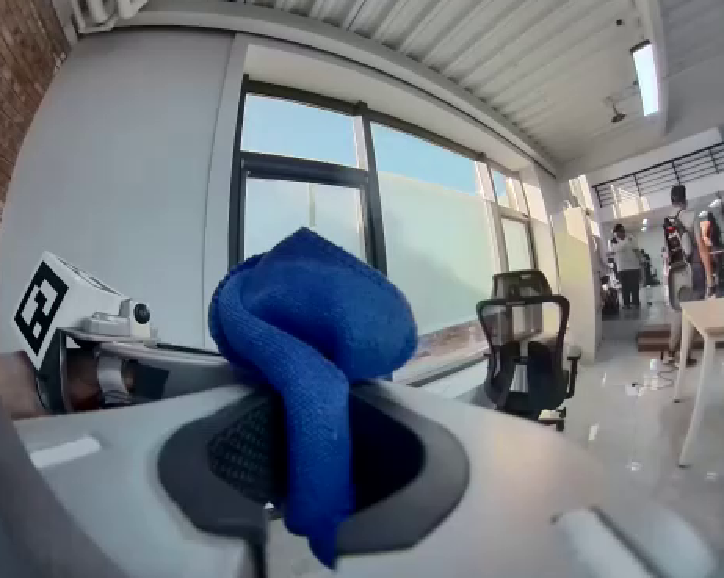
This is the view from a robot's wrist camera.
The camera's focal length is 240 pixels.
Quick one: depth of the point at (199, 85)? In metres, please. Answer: Depth: 0.73 m.
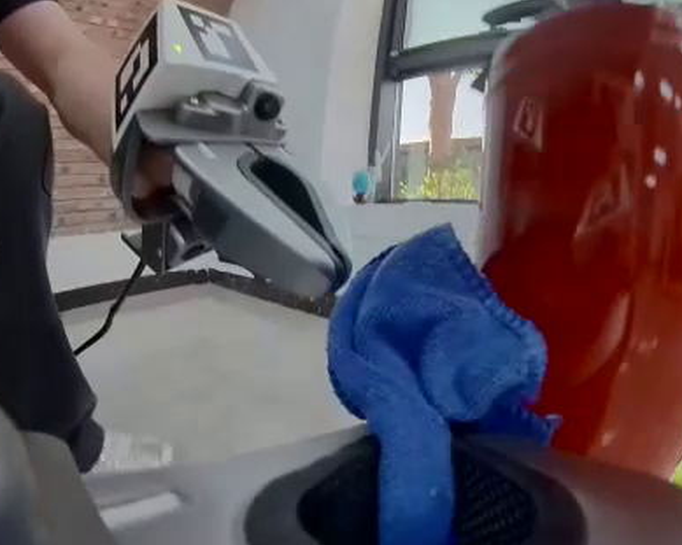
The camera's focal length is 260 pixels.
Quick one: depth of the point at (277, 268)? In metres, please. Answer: Depth: 0.13 m.
